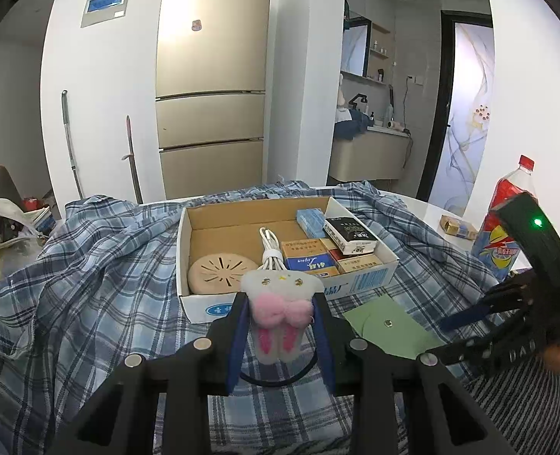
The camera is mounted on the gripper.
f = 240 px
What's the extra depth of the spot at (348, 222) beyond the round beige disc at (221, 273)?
~2.3 inches
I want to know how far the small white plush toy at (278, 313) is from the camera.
~4.4 inches
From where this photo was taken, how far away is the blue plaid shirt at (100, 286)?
~8.3 inches
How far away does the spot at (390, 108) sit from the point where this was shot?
~71.2 inches
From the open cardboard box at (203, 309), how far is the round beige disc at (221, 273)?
~2.3 inches
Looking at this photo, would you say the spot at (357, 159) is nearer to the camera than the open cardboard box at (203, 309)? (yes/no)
no
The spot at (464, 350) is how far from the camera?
~4.9 inches
